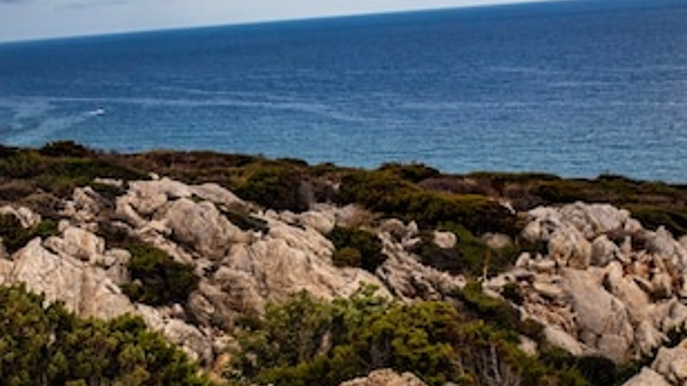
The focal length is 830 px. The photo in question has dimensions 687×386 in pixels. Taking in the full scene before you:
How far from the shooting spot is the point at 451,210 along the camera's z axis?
32063 millimetres

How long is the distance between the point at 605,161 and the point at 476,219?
44.5 m

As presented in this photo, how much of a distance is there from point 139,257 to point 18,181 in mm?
8922

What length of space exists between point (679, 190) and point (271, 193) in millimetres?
28823

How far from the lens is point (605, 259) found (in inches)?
1116

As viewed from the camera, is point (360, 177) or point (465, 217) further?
point (360, 177)

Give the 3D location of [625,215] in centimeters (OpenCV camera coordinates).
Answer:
(1073, 87, 3219)

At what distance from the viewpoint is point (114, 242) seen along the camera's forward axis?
23.0 m

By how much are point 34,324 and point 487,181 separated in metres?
37.9

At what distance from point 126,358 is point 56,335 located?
124 cm

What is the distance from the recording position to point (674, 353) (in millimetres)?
12837

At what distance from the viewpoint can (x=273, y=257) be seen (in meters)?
23.4

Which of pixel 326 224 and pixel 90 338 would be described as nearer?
pixel 90 338

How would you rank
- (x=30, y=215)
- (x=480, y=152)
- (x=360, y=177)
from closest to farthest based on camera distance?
(x=30, y=215) → (x=360, y=177) → (x=480, y=152)

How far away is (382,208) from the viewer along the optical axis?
33.2 m

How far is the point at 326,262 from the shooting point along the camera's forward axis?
24.7 m

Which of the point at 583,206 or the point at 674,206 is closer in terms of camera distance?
the point at 583,206

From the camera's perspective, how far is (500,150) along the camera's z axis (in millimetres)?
77193

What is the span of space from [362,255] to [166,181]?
811cm

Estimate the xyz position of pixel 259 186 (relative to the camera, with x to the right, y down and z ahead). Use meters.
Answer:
(-3.33, -0.25, 32.60)

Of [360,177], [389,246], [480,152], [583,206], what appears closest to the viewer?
[389,246]

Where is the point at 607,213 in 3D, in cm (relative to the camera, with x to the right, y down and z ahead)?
(1007, 79, 3221)

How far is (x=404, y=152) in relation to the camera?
7866 cm
